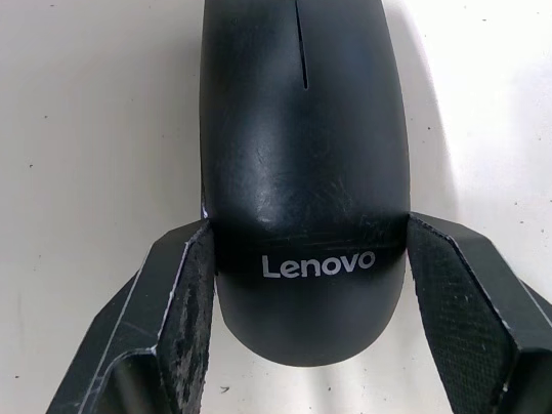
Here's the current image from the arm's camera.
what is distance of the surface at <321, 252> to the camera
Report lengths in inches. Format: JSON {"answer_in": 3.5}
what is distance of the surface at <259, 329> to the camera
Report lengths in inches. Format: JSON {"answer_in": 3.7}
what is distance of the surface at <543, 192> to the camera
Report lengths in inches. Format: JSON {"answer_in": 5.2}
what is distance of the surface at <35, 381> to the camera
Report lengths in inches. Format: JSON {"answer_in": 5.2}
